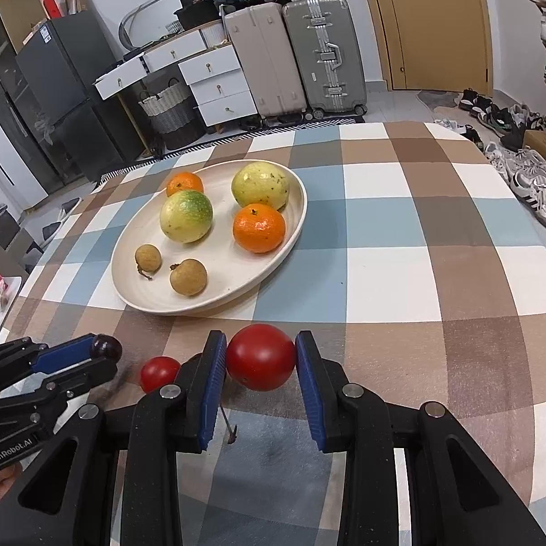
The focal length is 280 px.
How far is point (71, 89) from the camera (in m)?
1.49
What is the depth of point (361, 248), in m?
0.24
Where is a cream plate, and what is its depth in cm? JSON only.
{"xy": [235, 270], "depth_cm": 26.4}
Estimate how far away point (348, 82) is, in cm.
143.3
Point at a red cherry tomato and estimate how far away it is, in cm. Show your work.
Position in the image: (260, 353)
Opposite edges: (230, 340), (290, 374)
Size in the image = √((290 − 230)² + (374 − 340)²) = 69 px
Actual size ≈ 3.0 cm
Distance = focal length × actual size ÷ size in the image = 280 × 3.0 ÷ 69 = 12.2 cm
